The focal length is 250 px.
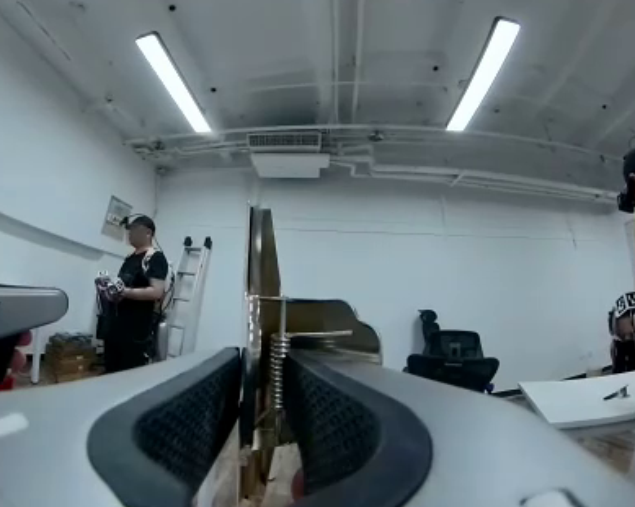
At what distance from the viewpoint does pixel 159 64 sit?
304.8 centimetres

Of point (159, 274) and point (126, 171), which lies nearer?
point (159, 274)

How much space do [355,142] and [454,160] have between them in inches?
132.05

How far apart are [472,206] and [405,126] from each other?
3990mm

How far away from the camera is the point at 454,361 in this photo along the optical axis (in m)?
2.838

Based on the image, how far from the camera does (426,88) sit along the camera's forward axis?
5901mm

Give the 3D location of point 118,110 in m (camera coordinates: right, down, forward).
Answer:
(-4.861, -3.646, 4.311)

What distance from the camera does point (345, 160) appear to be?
669.1 centimetres

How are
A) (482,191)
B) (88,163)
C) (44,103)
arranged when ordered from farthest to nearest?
1. (482,191)
2. (88,163)
3. (44,103)

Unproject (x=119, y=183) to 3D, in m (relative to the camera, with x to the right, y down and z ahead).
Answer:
(-6.158, -2.195, 6.019)

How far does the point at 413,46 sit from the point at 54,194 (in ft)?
30.939

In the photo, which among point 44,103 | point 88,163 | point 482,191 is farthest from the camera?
point 482,191

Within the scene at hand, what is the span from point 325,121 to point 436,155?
3653 millimetres

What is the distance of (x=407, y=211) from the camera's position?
25.476 ft

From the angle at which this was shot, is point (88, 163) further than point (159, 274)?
Yes

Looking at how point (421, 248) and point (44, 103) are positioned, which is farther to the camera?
point (421, 248)

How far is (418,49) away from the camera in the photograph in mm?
4740

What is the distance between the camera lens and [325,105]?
6.193 meters

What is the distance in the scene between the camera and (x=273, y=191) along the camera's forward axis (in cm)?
802.2

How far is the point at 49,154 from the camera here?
11.333ft

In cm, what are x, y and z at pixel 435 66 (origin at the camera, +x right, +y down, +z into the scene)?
(316.2, -453.1, 515.6)

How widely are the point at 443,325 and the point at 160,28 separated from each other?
10309 mm

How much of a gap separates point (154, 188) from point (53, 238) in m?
4.325
